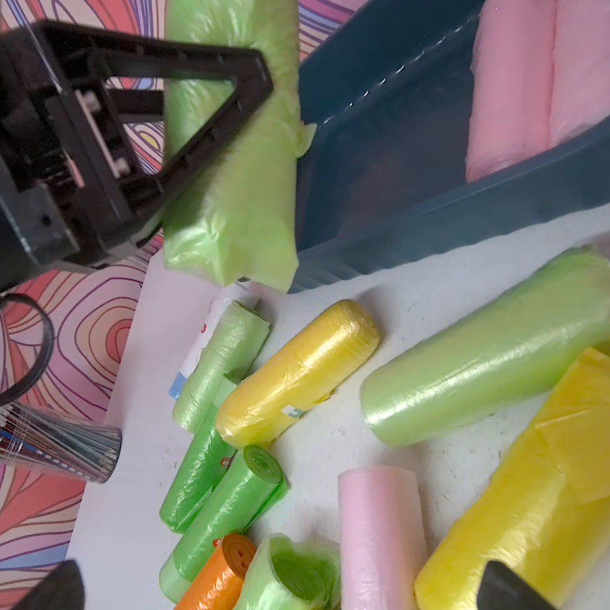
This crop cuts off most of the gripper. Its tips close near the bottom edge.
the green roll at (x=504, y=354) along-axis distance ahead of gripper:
0.134 m
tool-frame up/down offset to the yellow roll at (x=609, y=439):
0.020 m down
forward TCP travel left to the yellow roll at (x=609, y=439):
0.075 m
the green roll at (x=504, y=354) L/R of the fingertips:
right
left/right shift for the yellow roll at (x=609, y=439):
0.131 m right
